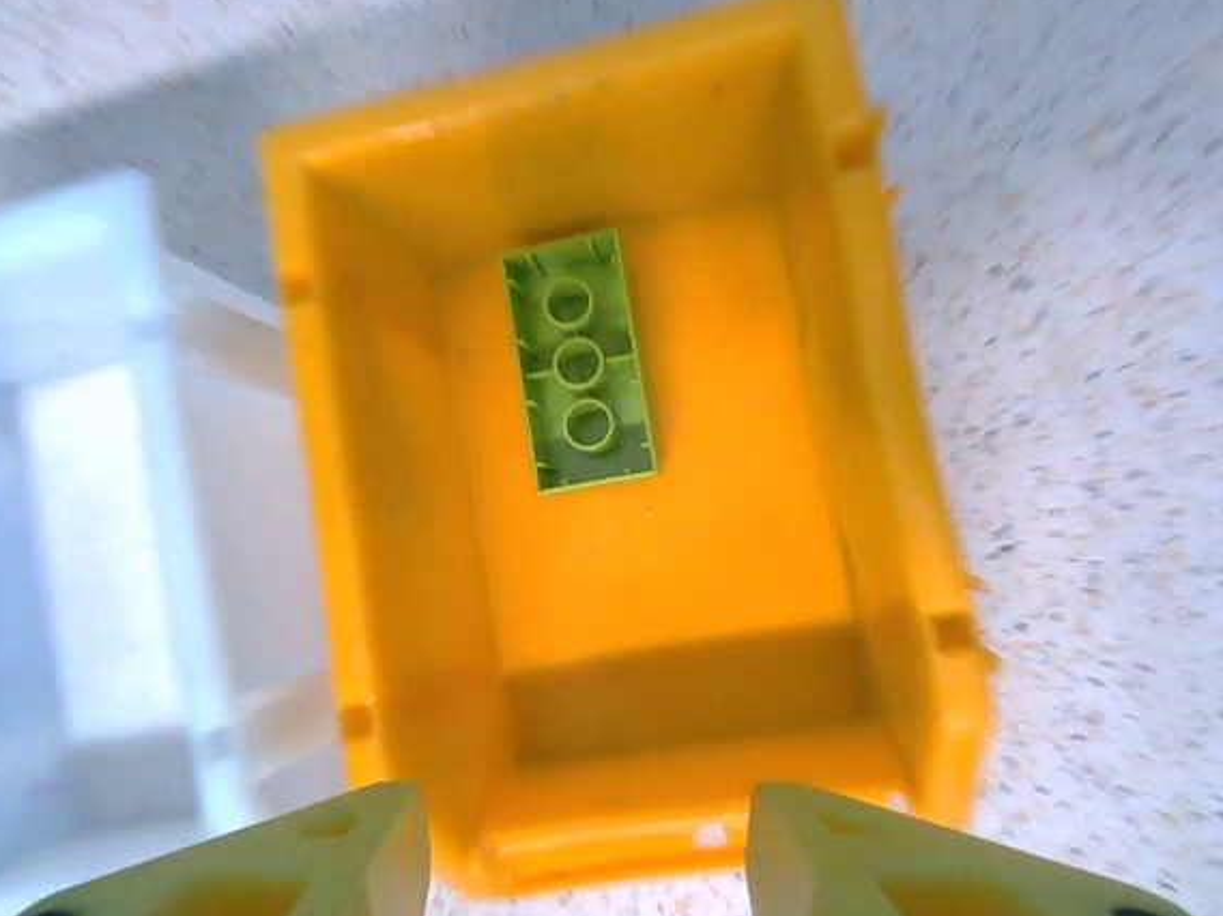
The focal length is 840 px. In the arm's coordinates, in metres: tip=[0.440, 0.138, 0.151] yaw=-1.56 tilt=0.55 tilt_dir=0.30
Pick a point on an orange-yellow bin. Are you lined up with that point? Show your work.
Orange-yellow bin: at (884, 525)
Spot straight below the gripper: (674, 673)
Gap right in the picture ≈ 0.045 m
Gap up in the picture ≈ 0.037 m
Picture right, in the arm's axes = (cos(yaw), sin(yaw)) = (cos(-1.56), sin(-1.56)) = (0.011, -1.000)
Picture up, in the arm's axes = (-sin(yaw), cos(yaw)) = (1.000, 0.011)
Move = gap right × picture right + gap up × picture up = 0.045 × (0.011, -1.000) + 0.037 × (1.000, 0.011) = (0.037, -0.045) m
Target = tip + move = (0.440, 0.138) + (0.037, -0.045) = (0.477, 0.093) m
Length of the move = √(0.037² + (-0.045)²) = 0.058 m
Lined up (within 0.02 m)? 0.058 ≥ 0.02, so no
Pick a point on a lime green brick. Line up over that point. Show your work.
Lime green brick: at (581, 388)
Spot straight below the gripper: (674, 673)
Gap right in the picture ≈ -0.020 m
Gap up in the picture ≈ 0.074 m
Picture right, in the arm's axes = (cos(yaw), sin(yaw)) = (cos(-1.56), sin(-1.56)) = (0.011, -1.000)
Picture up, in the arm's axes = (-sin(yaw), cos(yaw)) = (1.000, 0.011)
Move = gap right × picture right + gap up × picture up = -0.020 × (0.011, -1.000) + 0.074 × (1.000, 0.011) = (0.074, 0.021) m
Target = tip + move = (0.440, 0.138) + (0.074, 0.021) = (0.514, 0.159) m
Length of the move = √(0.074² + 0.021²) = 0.077 m
Lined up before the move (within 0.02 m)? 0.077 ≥ 0.02, so no
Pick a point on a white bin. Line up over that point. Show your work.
White bin: at (99, 547)
Spot straight below the gripper: (674, 673)
Gap right in the picture ≈ -0.179 m
Gap up in the picture ≈ 0.036 m
Picture right, in the arm's axes = (cos(yaw), sin(yaw)) = (cos(-1.56), sin(-1.56)) = (0.011, -1.000)
Picture up, in the arm's axes = (-sin(yaw), cos(yaw)) = (1.000, 0.011)
Move = gap right × picture right + gap up × picture up = -0.179 × (0.011, -1.000) + 0.036 × (1.000, 0.011) = (0.034, 0.179) m
Target = tip + move = (0.440, 0.138) + (0.034, 0.179) = (0.474, 0.317) m
Length of the move = √(0.034² + 0.179²) = 0.182 m
Lined up before the move (within 0.02 m)? 0.182 ≥ 0.02, so no
